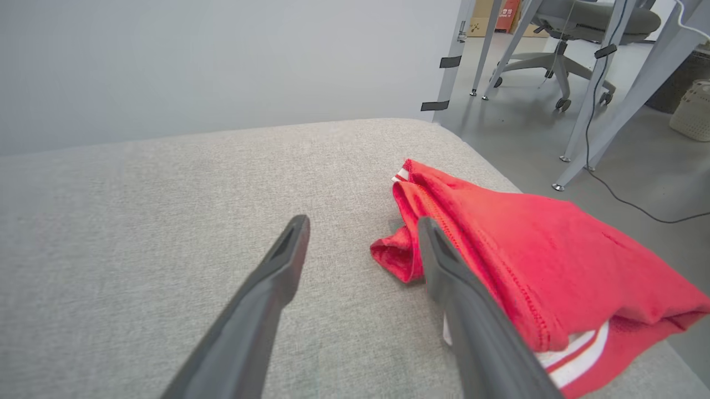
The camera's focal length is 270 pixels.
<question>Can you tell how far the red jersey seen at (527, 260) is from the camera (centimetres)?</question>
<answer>15.6</answer>
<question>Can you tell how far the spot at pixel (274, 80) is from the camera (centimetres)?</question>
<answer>51.2</answer>
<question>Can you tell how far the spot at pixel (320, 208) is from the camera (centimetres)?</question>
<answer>23.9</answer>
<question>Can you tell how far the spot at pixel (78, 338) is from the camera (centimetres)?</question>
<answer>14.7</answer>
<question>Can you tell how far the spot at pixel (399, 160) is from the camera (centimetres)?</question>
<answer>31.2</answer>
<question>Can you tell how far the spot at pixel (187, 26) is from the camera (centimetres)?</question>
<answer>42.6</answer>
